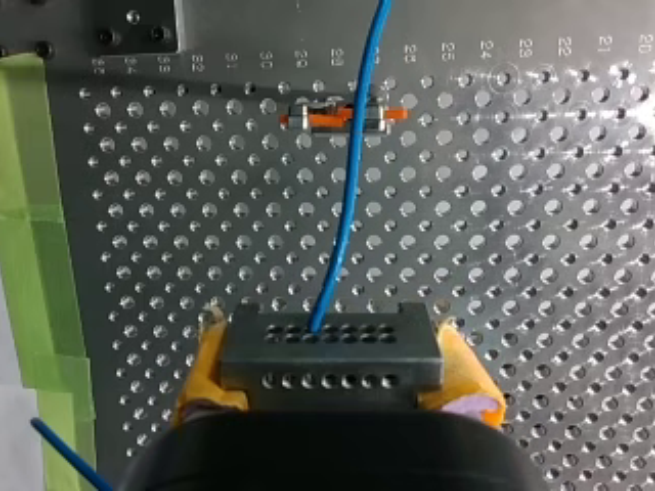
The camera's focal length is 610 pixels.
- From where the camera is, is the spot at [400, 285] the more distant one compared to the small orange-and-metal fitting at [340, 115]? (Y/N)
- Y
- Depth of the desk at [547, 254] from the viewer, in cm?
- 35.5 cm
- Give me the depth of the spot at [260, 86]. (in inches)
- 13.9 in
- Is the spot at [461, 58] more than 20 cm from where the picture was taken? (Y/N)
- Y
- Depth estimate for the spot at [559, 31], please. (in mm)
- 327 mm
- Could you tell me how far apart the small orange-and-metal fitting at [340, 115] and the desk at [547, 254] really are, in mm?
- 207 mm
